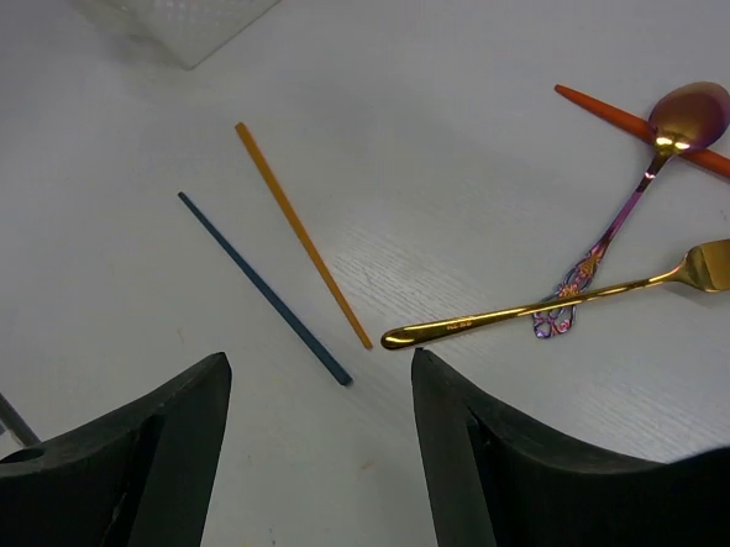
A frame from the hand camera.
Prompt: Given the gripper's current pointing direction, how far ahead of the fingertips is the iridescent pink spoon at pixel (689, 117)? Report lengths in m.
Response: 0.147 m.

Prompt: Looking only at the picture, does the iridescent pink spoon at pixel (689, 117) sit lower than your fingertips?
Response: No.

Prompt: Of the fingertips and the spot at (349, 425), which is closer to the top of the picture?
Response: The fingertips.

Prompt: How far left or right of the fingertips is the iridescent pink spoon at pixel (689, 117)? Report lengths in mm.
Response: Right: 186 mm.

